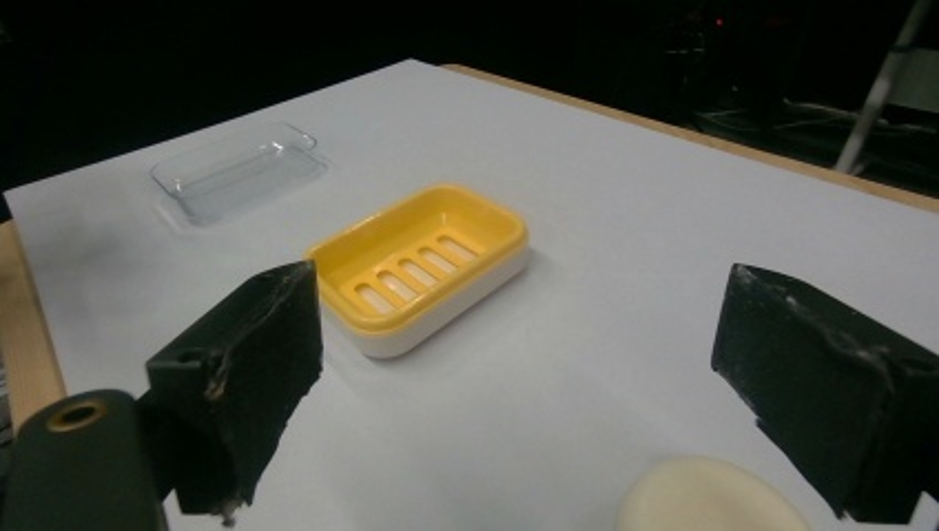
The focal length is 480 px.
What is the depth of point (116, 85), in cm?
73.8
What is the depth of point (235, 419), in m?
0.063
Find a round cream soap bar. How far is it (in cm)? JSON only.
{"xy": [698, 494], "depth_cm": 18.2}
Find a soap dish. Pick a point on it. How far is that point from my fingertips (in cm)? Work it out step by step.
Where the fingertips would meet: at (506, 293), depth ≈ 11.2 cm
Soap dish: at (421, 259), depth ≈ 32.8 cm
Ahead = object depth - fingertip depth = 32.8 - 11.2 = 21.6 cm
Right of the fingertips ≈ -4.1 cm
Down from the fingertips ≈ -1.0 cm
Total distance = sqrt(ahead^2 + right^2 + down^2) = sqrt(21.6^2 + (-4.1)^2 + (-1.0)^2) = 22.0 cm
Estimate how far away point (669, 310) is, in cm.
29.2
